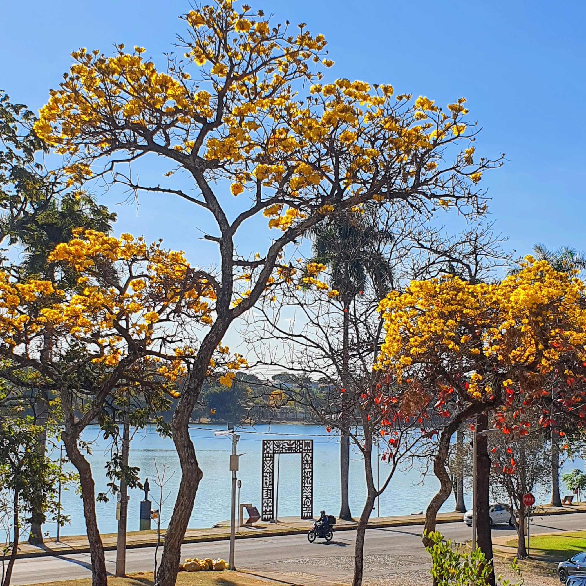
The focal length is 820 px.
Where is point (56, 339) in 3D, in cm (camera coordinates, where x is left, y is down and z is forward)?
(424, 82, 1448)

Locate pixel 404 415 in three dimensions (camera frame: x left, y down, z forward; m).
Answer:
(-2.01, 2.21, 14.85)

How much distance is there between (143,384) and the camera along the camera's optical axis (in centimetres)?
1439

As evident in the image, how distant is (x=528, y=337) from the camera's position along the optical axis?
14.2 metres

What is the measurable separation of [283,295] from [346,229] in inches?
377

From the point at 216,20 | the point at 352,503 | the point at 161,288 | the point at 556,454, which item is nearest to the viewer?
the point at 216,20

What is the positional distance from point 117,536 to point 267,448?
18.3 meters

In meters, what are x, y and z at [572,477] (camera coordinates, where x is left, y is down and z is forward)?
(-16.34, 10.81, 48.79)

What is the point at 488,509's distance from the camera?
16045 millimetres

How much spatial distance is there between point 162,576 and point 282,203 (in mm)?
4622

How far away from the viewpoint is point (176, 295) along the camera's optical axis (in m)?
12.3

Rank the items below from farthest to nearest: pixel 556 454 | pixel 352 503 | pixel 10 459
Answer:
pixel 352 503 > pixel 556 454 > pixel 10 459

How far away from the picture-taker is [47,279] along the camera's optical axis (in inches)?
627

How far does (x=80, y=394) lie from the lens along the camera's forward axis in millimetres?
16164

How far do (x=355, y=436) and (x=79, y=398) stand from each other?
19.6ft

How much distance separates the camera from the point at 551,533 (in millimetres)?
43166

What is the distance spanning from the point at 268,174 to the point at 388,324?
5.68 m

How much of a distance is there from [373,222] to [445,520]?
3343cm

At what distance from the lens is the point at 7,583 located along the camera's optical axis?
1954 cm

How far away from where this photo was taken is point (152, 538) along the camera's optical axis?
36286 mm

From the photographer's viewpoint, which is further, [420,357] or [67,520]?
[67,520]

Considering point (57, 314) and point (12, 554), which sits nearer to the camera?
point (57, 314)

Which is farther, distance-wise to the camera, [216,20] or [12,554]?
[12,554]
